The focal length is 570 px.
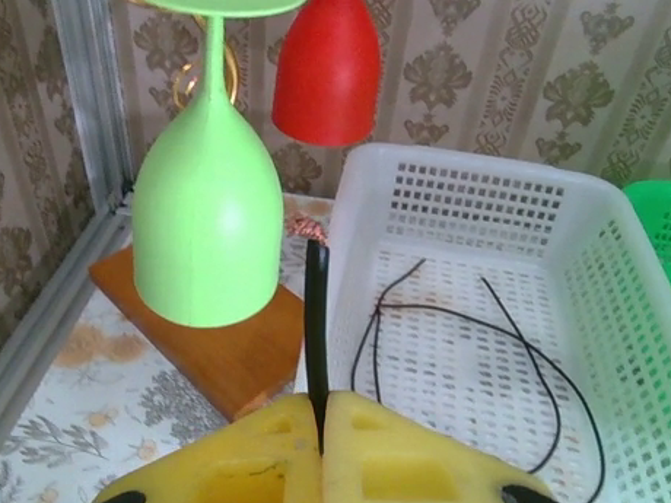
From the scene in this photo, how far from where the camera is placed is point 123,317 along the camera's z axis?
0.503 metres

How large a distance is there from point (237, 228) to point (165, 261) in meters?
0.040

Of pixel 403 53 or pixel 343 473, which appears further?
pixel 403 53

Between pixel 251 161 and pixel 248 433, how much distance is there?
0.650 ft

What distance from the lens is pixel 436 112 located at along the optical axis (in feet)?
1.963

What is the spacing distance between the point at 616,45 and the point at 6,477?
2.043 feet

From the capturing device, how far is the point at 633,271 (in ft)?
1.563

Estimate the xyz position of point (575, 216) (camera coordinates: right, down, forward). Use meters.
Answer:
(0.234, -0.035, 0.561)

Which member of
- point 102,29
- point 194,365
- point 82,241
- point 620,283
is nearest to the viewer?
point 194,365

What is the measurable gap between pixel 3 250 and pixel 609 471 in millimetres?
534

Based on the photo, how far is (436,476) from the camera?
0.072 meters

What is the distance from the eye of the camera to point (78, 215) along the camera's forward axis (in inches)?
25.09

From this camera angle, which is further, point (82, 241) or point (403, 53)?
point (82, 241)

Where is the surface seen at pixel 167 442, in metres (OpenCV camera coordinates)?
(-0.125, 0.141, 0.424)

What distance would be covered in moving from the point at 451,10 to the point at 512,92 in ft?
0.352

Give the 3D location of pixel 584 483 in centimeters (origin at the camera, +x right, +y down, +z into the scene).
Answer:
(18.1, 16.9, 43.0)

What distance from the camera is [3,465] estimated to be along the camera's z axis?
39.8 cm

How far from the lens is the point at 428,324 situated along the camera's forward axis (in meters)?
0.528

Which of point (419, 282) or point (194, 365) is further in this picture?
point (419, 282)

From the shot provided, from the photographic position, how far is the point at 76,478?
0.397 meters

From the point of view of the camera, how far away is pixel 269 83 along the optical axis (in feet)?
1.945

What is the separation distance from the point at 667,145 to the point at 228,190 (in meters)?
0.526

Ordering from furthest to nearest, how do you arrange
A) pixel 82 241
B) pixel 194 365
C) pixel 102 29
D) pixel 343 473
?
pixel 82 241 > pixel 102 29 > pixel 194 365 > pixel 343 473
